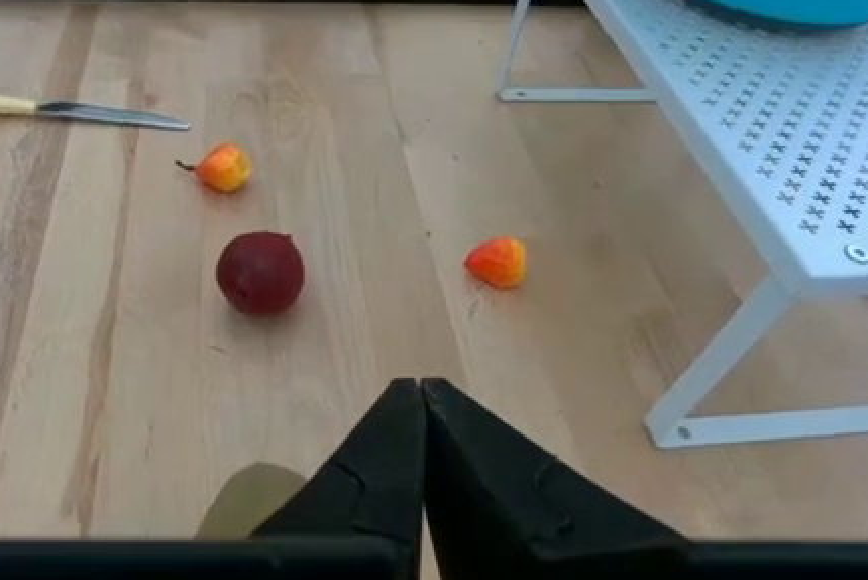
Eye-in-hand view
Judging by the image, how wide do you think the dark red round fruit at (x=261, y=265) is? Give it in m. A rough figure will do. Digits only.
0.05

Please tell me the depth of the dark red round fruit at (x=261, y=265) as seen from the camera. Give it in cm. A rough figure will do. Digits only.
34

